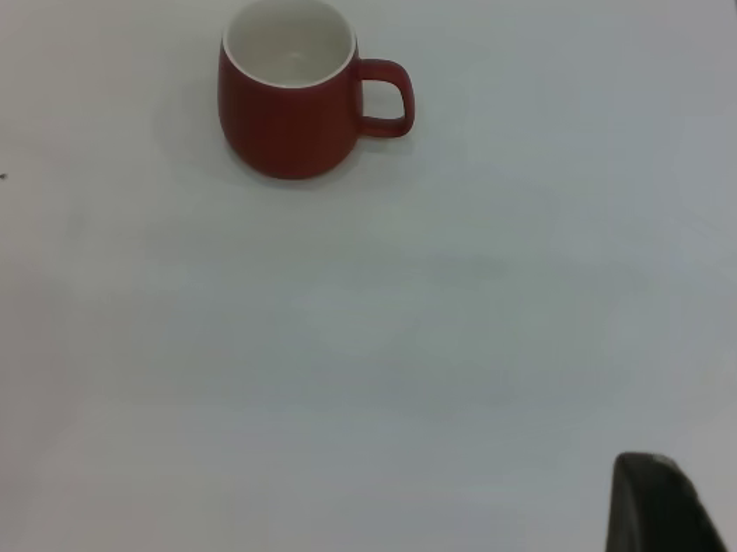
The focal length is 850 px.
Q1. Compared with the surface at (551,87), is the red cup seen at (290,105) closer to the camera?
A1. yes

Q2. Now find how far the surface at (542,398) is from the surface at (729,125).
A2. 265 millimeters

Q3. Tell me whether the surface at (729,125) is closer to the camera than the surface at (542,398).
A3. no

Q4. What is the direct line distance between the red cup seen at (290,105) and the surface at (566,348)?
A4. 219 millimeters

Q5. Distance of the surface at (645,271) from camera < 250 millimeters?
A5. no

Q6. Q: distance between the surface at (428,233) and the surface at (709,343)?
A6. 187 millimeters

